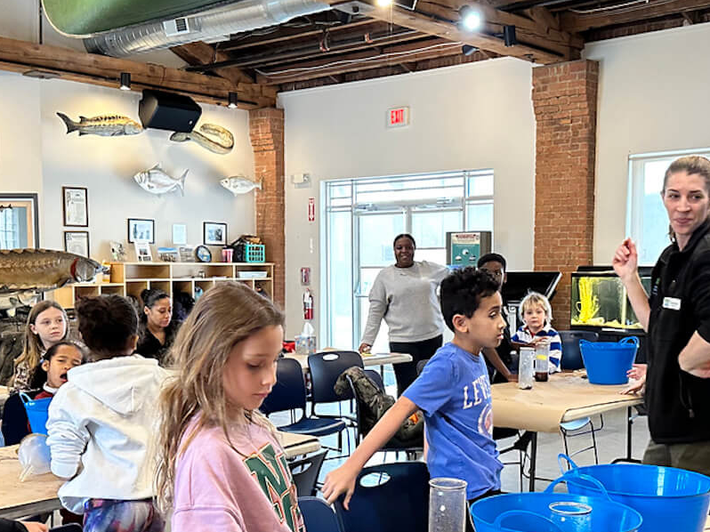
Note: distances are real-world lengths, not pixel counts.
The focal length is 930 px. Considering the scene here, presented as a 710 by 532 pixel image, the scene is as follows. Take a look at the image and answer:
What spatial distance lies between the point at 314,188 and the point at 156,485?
10323 mm

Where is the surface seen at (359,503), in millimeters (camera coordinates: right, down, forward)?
(13, 630, 2419)

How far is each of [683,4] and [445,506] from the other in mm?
7952

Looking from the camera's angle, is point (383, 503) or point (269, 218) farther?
point (269, 218)

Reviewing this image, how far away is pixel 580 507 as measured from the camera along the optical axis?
1.76 metres

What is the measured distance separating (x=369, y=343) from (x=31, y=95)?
5.19m

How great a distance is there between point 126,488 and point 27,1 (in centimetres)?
851

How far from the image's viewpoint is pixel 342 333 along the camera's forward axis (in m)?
11.9

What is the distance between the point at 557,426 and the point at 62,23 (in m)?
3.52

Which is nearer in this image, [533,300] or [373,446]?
[373,446]

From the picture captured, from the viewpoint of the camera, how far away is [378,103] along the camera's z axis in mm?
11383

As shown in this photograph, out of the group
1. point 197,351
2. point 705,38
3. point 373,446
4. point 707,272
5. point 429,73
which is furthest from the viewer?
point 429,73

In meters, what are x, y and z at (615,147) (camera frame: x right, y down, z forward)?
(2.60, -1.17, 9.30)

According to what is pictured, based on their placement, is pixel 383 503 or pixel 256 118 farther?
pixel 256 118

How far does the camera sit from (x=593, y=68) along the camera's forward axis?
944cm

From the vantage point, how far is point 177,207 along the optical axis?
1173 cm

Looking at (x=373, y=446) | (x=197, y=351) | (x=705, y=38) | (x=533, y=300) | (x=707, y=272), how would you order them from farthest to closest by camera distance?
(x=705, y=38) → (x=533, y=300) → (x=707, y=272) → (x=373, y=446) → (x=197, y=351)

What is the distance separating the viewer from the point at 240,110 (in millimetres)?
12496

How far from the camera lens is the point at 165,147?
457 inches

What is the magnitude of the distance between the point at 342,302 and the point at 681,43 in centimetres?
511

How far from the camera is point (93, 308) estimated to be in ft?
10.3

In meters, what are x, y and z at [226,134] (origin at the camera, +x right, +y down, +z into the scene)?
(-1.61, -1.63, 11.87)

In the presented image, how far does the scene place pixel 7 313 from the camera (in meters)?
7.63
